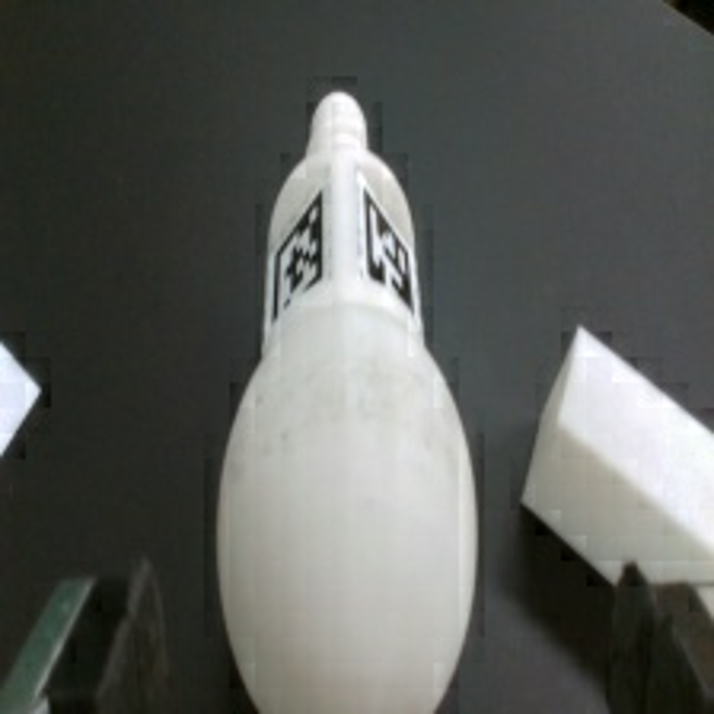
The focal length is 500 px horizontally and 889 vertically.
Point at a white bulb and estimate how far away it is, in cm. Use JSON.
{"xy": [352, 479], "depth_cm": 9.5}
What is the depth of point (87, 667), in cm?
6.8
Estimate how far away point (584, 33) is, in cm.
23.6
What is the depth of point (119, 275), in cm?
17.8
